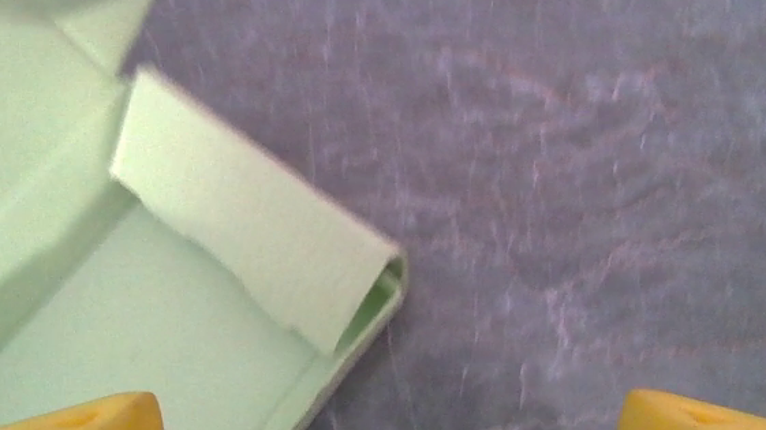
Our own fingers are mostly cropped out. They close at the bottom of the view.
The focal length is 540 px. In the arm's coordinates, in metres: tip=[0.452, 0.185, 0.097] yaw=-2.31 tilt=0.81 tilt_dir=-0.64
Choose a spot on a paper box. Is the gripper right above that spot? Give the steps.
Paper box: pixel (134, 250)
Where the gripper would land: (414, 413)
Offset right in the picture ≈ -0.096 m
Offset up in the picture ≈ 0.053 m
Picture right, in the arm's axes = (cos(yaw), sin(yaw)) = (cos(-2.31), sin(-2.31)) = (-0.674, -0.739)
Picture up, in the arm's axes = (-sin(yaw), cos(yaw)) = (0.739, -0.674)
Move = offset right × picture right + offset up × picture up = -0.096 × (-0.674, -0.739) + 0.053 × (0.739, -0.674) = (0.104, 0.035) m
Target = tip + move = (0.452, 0.185) + (0.104, 0.035) = (0.556, 0.220) m
Distance to move = √(0.104² + 0.035²) = 0.110 m
Lined up (within 0.02 m)? 0.110 ≥ 0.02, so no
